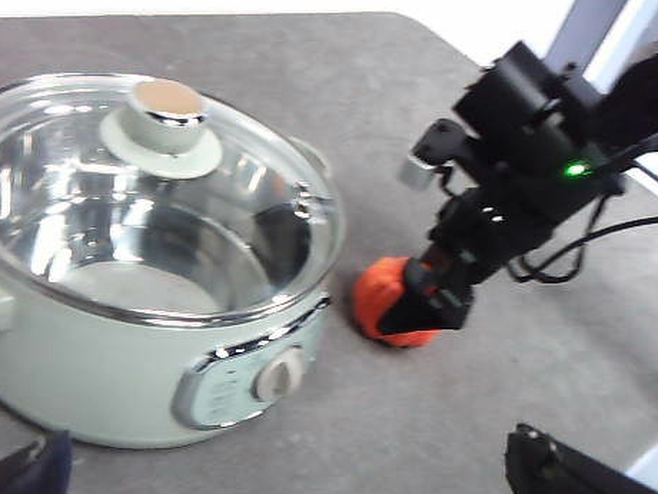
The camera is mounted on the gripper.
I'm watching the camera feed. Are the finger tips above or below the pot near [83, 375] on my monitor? below
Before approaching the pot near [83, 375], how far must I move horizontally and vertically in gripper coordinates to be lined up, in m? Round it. 0.12 metres left, 0.09 metres down
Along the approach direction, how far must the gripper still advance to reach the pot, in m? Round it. 0.21 metres
